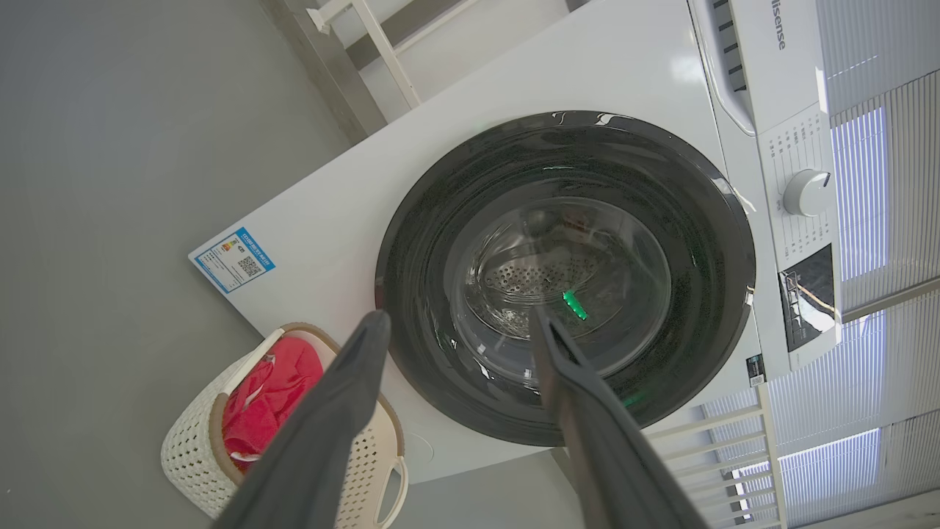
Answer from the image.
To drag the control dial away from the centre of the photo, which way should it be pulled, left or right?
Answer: Right.
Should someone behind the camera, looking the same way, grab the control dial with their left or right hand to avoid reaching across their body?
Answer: Right.
